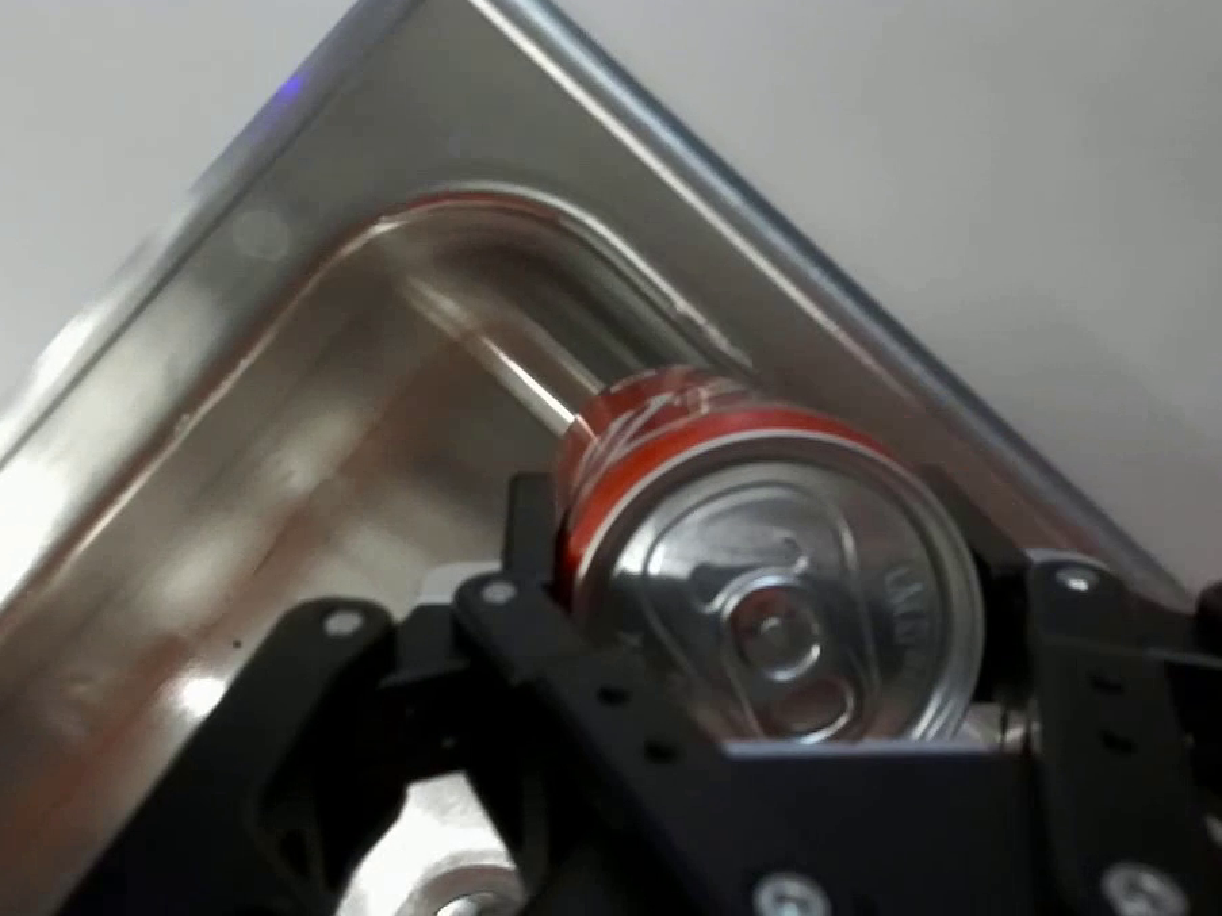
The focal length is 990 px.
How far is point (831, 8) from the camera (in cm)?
22.9
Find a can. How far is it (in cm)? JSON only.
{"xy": [767, 559], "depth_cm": 14.1}
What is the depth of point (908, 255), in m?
0.233
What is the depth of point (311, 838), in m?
0.096
